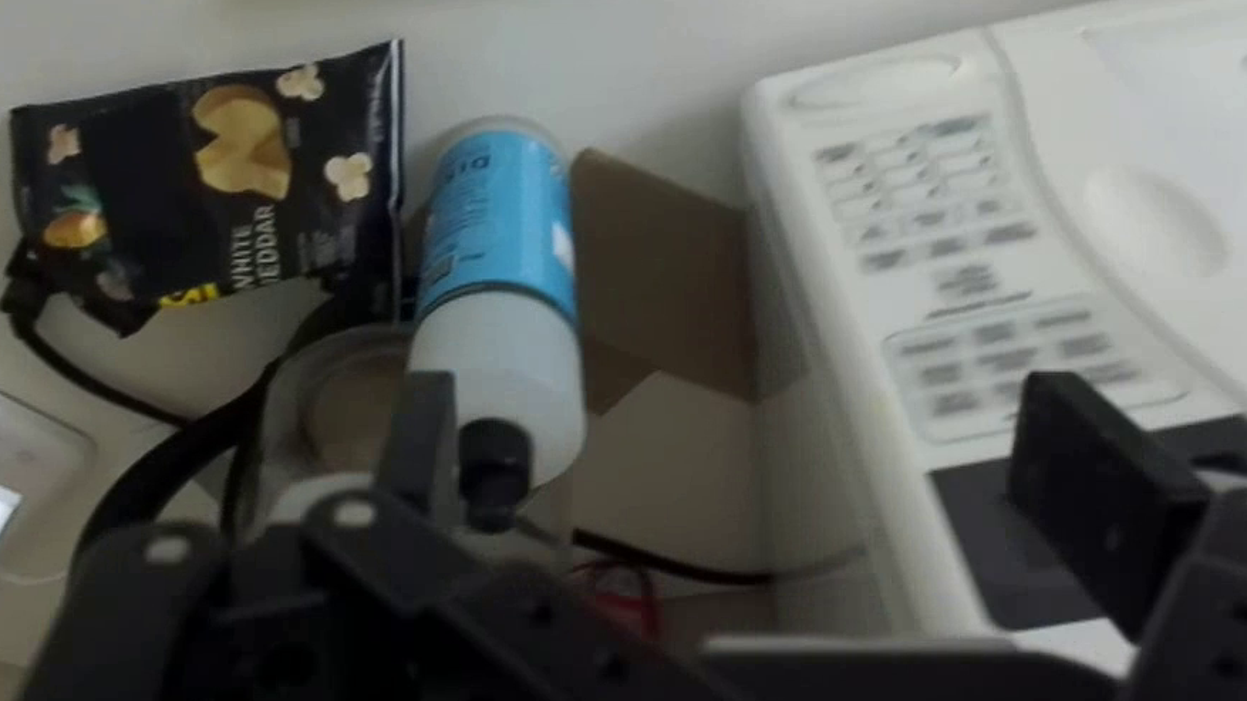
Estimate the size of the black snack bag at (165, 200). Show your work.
Real size ≈ 16.5 cm
Opposite edges: (19, 220), (398, 169)
Apparent size = sqrt((398 - 19)^2 + (220 - 169)^2) = 382 px
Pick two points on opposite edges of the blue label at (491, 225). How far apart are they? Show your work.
Real size ≈ 5.7 cm
Opposite edges: (428, 222), (568, 229)
Apparent size = sqrt((568 - 428)^2 + (229 - 222)^2) = 140 px
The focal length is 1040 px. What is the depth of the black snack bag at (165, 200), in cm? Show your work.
Distance = focal length * real size / apparent size = 1040 * 16.5 / 382 = 44.9 cm
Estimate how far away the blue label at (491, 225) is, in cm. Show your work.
Distance = focal length * real size / apparent size = 1040 * 5.7 / 140 = 42.3 cm
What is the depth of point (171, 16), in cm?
44.2
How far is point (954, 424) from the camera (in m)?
0.28
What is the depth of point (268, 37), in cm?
44.8
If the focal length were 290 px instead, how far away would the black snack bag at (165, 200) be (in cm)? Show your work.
Distance = focal length * real size / apparent size = 290 * 16.5 / 382 = 12.5 cm
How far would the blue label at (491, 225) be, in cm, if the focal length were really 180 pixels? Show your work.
Distance = focal length * real size / apparent size = 180 * 5.7 / 140 = 7.3 cm
